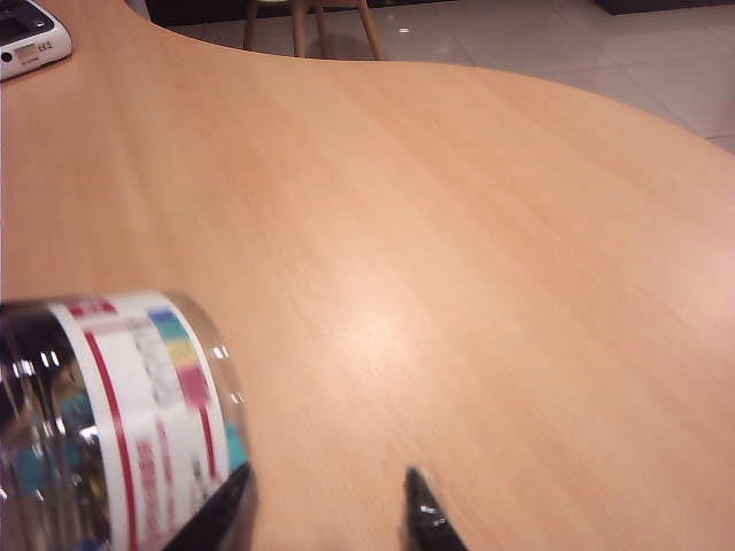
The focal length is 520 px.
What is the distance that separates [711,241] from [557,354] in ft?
0.615

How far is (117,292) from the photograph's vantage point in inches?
15.82

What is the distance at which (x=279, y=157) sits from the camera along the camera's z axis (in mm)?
529

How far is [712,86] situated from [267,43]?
2034mm

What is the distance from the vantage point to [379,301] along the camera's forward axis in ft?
1.280

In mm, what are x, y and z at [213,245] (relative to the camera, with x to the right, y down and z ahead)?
(-135, -24, 438)

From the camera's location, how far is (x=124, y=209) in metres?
0.474

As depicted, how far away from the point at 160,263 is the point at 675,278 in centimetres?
40.3

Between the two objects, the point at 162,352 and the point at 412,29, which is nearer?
the point at 162,352

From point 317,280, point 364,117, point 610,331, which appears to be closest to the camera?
point 610,331

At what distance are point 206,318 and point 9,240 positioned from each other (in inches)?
8.17

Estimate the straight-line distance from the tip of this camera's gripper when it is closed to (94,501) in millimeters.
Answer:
100

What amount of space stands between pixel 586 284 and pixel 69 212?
44.5 centimetres

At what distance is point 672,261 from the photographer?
16.27 inches

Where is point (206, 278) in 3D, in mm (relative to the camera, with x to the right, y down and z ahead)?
(-132, 4, 410)

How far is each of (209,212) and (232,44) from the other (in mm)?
2526

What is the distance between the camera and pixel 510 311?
38.0 cm

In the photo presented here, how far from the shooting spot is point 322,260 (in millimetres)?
423

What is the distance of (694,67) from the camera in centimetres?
228.5

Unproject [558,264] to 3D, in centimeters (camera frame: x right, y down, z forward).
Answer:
(14.6, -0.7, 41.3)

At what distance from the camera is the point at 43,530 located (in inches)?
6.02

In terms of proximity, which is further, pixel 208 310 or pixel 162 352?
pixel 208 310

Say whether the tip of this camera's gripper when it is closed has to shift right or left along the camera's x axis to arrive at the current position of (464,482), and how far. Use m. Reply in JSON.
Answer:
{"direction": "right", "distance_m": 0.060}

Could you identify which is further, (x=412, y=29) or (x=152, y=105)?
(x=412, y=29)

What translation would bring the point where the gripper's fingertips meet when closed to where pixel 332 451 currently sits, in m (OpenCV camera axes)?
(-0.016, 0.067, 0.212)

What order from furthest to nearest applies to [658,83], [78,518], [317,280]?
[658,83] → [317,280] → [78,518]

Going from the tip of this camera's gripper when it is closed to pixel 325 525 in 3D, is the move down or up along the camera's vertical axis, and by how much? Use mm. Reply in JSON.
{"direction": "down", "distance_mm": 96}
